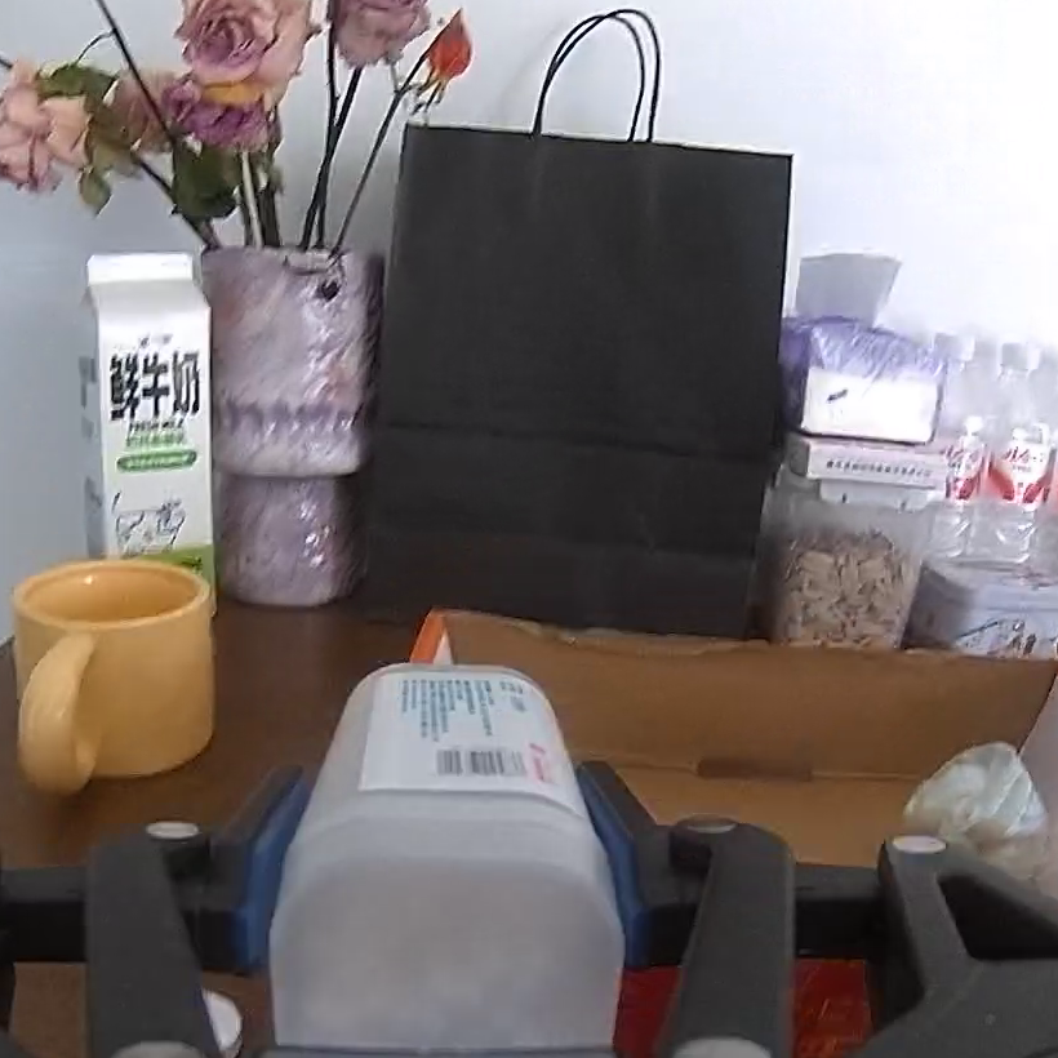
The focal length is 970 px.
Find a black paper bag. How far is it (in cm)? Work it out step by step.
Position in the image: (582, 302)
Edges: (386, 302), (777, 330)
Size in pixels = √((777 - 386)² + (330 - 302)²) = 392 px
True size ≈ 25.0 cm
Depth = focal length × true size / size in pixels = 970 × 25.0 / 392 = 61.9 cm
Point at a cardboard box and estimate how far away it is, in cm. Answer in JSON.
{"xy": [805, 745], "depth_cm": 44.7}
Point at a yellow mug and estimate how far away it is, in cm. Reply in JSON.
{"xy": [110, 640], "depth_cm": 39.6}
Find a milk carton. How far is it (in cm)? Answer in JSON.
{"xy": [152, 365], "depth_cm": 56.5}
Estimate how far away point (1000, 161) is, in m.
0.629
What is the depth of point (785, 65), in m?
0.630
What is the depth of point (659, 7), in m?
0.628
